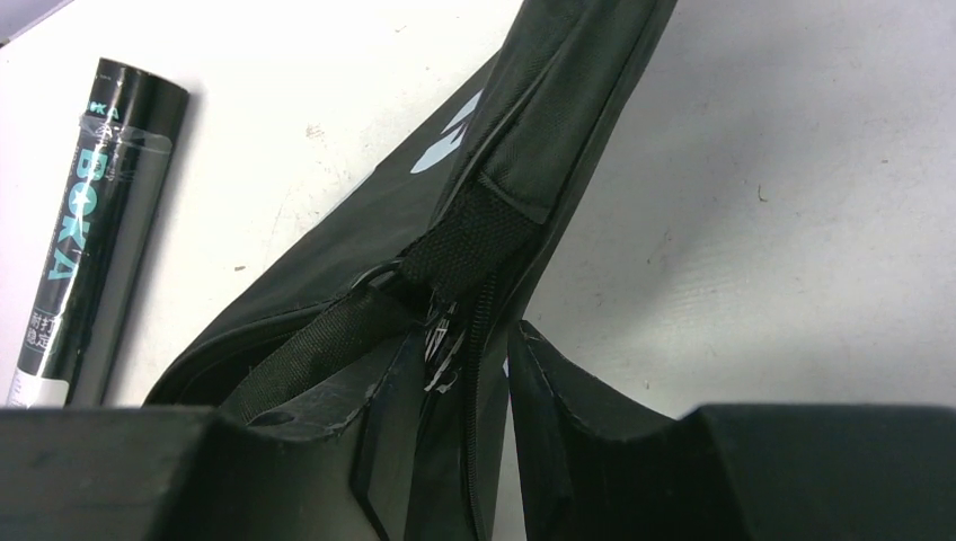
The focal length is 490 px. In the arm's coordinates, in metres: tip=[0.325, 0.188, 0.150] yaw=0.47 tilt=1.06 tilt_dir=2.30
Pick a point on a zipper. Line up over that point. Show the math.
Zipper: at (479, 327)
Going straight down, the gripper lands at: (464, 329)
Offset right in the image ~ 0.010 m
Offset up in the image ~ 0.000 m
Image right, in the arm's axes = (cos(yaw), sin(yaw)) = (cos(0.47), sin(0.47)) = (0.892, 0.453)
Image up, in the arm's axes = (-sin(yaw), cos(yaw)) = (-0.453, 0.892)
Move = offset right * image right + offset up * image up = 0.010 * (0.892, 0.453) + 0.000 * (-0.453, 0.892) = (0.009, 0.005) m
Target = tip + move = (0.325, 0.188) + (0.009, 0.005) = (0.334, 0.193) m
Length of the move = sqrt(0.009**2 + 0.005**2) = 0.010 m
Already lined up (within 0.02 m)? 0.010 < 0.02, so yes
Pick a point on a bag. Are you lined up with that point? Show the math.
Bag: at (469, 230)
Going straight down, the gripper lands at: (464, 329)
Offset right in the image ~ 0.016 m
Offset up in the image ~ 0.023 m
Image right, in the arm's axes = (cos(yaw), sin(yaw)) = (cos(0.47), sin(0.47)) = (0.892, 0.453)
Image up, in the arm's axes = (-sin(yaw), cos(yaw)) = (-0.453, 0.892)
Move = offset right * image right + offset up * image up = 0.016 * (0.892, 0.453) + 0.023 * (-0.453, 0.892) = (0.004, 0.028) m
Target = tip + move = (0.325, 0.188) + (0.004, 0.028) = (0.329, 0.216) m
Length of the move = sqrt(0.004**2 + 0.028**2) = 0.028 m
Lined up (within 0.02 m)? 0.028 >= 0.02, so no
